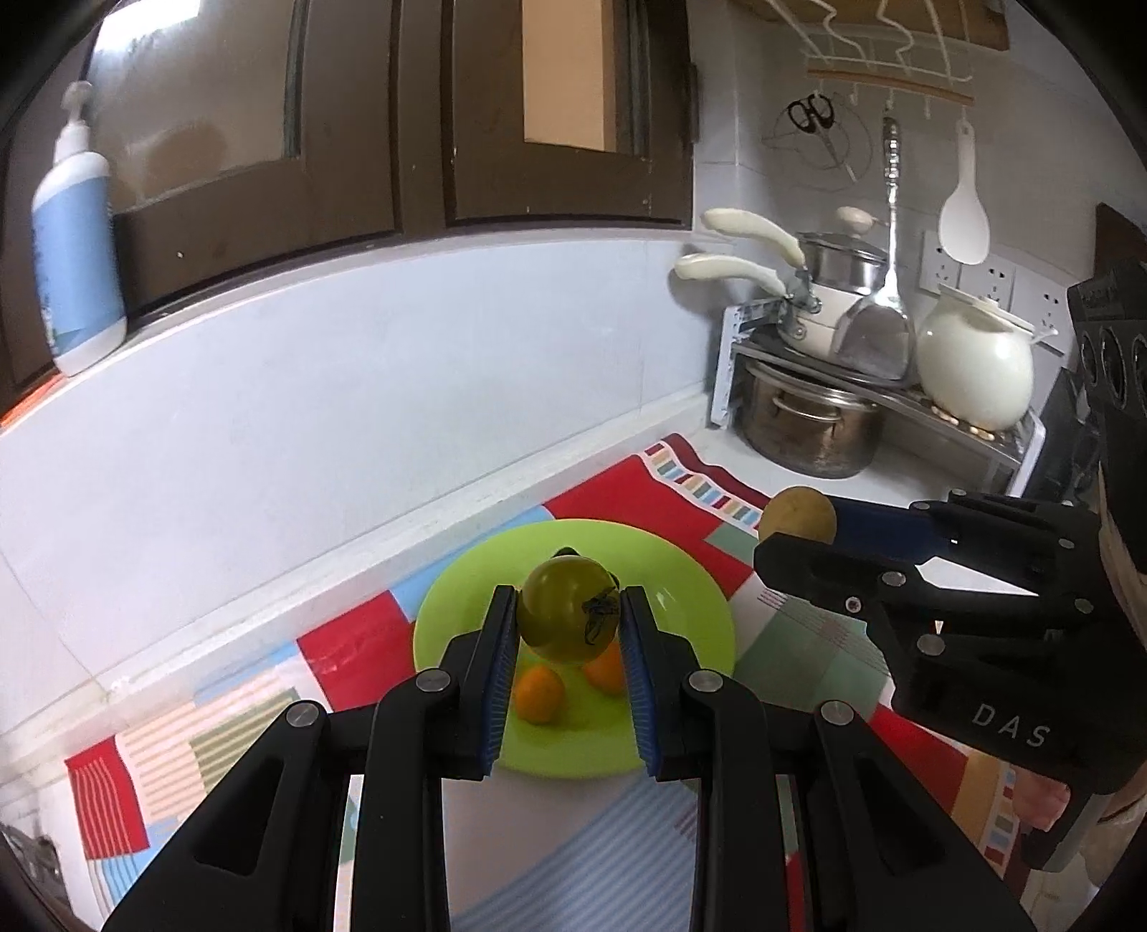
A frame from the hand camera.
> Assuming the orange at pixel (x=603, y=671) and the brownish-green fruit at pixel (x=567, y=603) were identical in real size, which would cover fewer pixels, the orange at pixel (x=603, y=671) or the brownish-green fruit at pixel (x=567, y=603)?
the orange
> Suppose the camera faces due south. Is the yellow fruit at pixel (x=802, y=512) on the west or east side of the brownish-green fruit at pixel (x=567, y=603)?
west
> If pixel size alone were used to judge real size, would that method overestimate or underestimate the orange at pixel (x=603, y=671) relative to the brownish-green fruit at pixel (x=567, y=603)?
underestimate
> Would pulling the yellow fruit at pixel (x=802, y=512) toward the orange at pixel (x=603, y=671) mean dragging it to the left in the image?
yes
